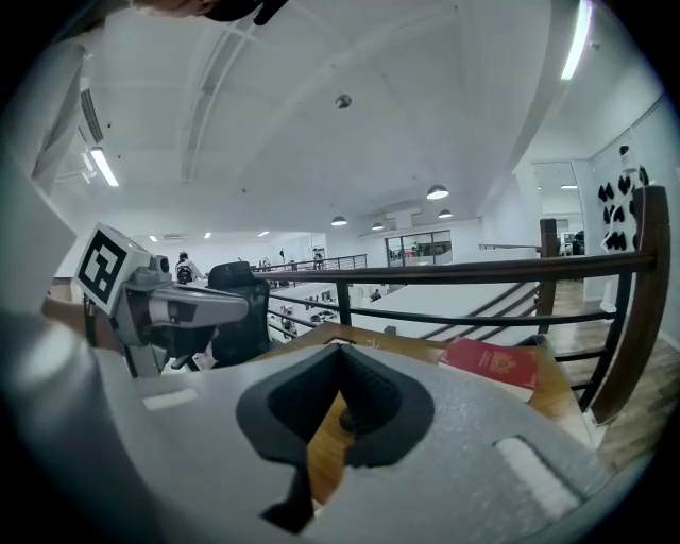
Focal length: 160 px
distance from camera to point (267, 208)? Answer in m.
Approximately 4.06 m.

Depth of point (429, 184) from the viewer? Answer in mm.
It's 3788 mm away.

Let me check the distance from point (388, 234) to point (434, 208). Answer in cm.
It comes to 192 cm.

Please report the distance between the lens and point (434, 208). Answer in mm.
4737 mm, roughly.

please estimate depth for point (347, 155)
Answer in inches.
Around 114 in.

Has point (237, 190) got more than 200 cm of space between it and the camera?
yep

